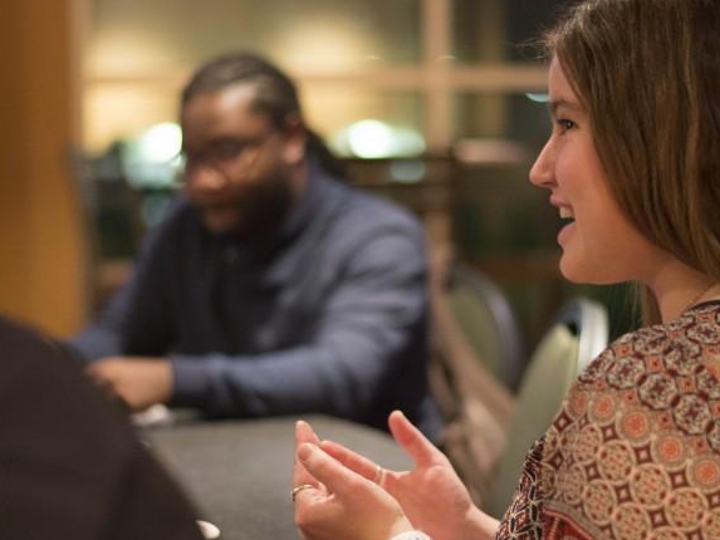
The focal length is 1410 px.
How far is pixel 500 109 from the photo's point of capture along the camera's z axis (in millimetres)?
5947

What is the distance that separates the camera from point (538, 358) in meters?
2.08

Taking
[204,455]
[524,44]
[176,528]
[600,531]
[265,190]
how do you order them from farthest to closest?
[265,190], [204,455], [524,44], [600,531], [176,528]

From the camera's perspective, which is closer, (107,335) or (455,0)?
(107,335)

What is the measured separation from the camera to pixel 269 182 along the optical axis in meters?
2.77

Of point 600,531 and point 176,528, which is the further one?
point 600,531

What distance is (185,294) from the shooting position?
2.88 meters

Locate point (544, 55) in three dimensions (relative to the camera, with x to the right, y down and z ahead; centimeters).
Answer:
(16, -19, 124)

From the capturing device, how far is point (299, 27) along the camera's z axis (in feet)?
19.2

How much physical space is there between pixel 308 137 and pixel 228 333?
445 millimetres

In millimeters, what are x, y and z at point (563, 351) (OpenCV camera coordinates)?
(280, 112, 1940)

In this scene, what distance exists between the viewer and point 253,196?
2.76m

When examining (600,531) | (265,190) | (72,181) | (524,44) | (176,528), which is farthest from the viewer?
(72,181)

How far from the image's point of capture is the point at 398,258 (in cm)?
266

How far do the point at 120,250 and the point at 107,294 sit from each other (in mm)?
349

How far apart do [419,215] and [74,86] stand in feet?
4.70

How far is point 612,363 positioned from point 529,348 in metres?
4.83

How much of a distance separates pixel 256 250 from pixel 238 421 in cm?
50

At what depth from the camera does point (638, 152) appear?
3.62ft

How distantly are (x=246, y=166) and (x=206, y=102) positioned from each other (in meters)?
0.15

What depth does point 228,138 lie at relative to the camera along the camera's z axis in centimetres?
275

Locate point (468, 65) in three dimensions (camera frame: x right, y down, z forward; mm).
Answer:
(449, -848, 5907)

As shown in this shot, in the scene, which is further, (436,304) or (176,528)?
(436,304)
